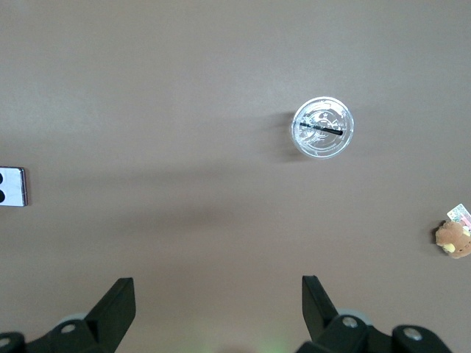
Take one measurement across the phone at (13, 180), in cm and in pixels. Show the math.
Actual size ≈ 8.8 cm
Edges: (13, 167), (13, 206)
Size in pixels = 206 - 167 = 39 px
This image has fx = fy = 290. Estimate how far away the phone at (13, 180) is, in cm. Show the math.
Distance = focal length · actual size / size in pixels = 290 · 8.8 / 39 = 65.4 cm
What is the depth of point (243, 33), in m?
0.556
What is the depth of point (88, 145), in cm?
60.8
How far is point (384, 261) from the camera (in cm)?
63.4
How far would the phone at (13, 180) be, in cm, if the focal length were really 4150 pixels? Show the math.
Distance = focal length · actual size / size in pixels = 4150 · 8.8 / 39 = 936.4 cm
